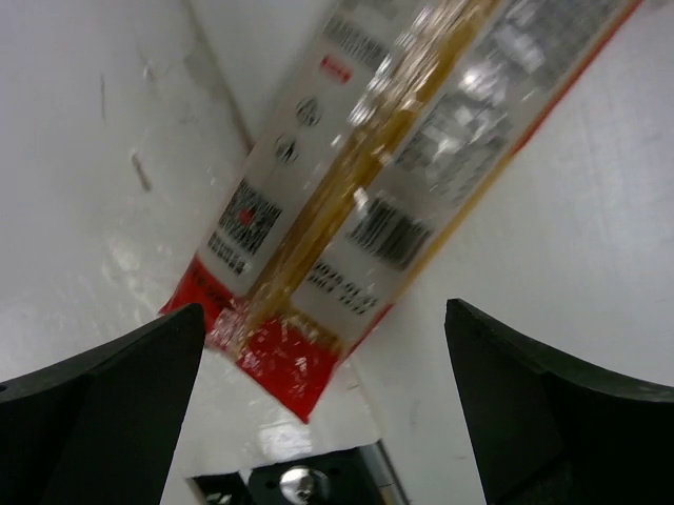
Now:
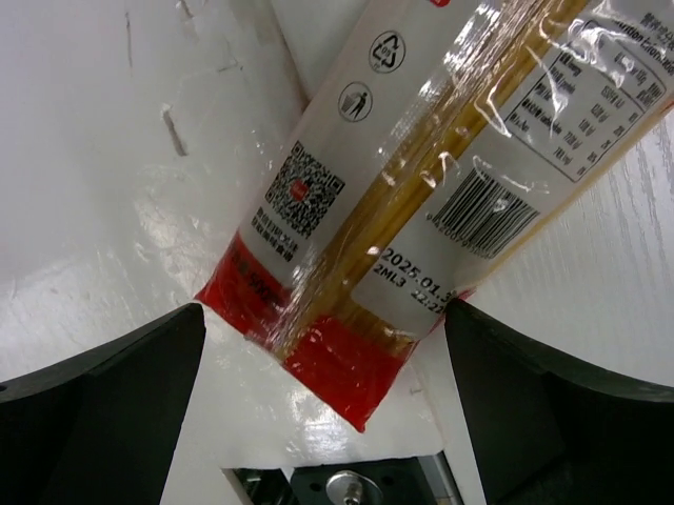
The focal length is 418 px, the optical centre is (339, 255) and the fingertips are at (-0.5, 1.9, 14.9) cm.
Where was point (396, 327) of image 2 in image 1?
[329, 327]
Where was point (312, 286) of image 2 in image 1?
[258, 294]
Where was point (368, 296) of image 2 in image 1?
[304, 300]
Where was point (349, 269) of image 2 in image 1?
[288, 279]
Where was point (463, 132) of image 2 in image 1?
[367, 172]
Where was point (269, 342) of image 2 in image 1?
[223, 343]
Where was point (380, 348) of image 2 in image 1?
[319, 346]
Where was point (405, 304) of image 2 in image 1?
[335, 307]
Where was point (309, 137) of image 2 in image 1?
[252, 175]
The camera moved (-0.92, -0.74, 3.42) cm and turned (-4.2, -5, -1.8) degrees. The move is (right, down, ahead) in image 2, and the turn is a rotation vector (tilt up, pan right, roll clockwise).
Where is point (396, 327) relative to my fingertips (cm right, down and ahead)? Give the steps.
Match in image 1: (329, 327)
Lens distortion: small
Without the rotation = (329, 327) rotated by (4.2, 5, 1.8) degrees = (364, 296)
Shift in x = 364 - 396 = -32 px
Pixels from centre = 364 - 339 = 25 px
Depth = (focal length * move right - pixels from centre * move ahead) / shift = (418 * (-0.92) - 25 * 3.42) / (-32) = (-384.56 - 85.5) / (-32) = -470.06 / (-32) = 14.7 cm
Right of the camera = (x - centre x) * depth / focal length = (396 - 339) * 14.7 / 418 = 2.0 cm
Down from the camera = (y - centre y) * depth / focal length = (327 - 255) * 14.7 / 418 = 2.5 cm
Offset = (right, down, depth) - fingertips = (2.0, 2.5, 14.7) - (-0.5, 1.9, 14.9) = (2.5, 0.6, -0.2) cm
Between the fingers? maybe
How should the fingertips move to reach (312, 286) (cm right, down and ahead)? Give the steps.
Match in image 1: (258, 294)
Lens distortion: small
Without the rotation = (258, 294) rotated by (4.2, 5, 1.8) degrees = (295, 261)
Shift in y = 261 - 286 = -25 px
Pixels from centre = 261 - 255 = 6 px
Depth = (focal length * move down - pixels from centre * move ahead) / shift = (418 * (-0.74) - 6 * 3.42) / (-25) = (-309.32 - 20.52) / (-25) = -329.84 / (-25) = 13.2 cm
Right of the camera = (x - centre x) * depth / focal length = (312 - 339) * 13.2 / 418 = -0.9 cm
Down from the camera = (y - centre y) * depth / focal length = (286 - 255) * 13.2 / 418 = 1.0 cm
Offset = (right, down, depth) - fingertips = (-0.9, 1.0, 13.2) - (-0.5, 1.9, 14.9) = (-0.4, -0.9, -1.7) cm
Between the fingers? no
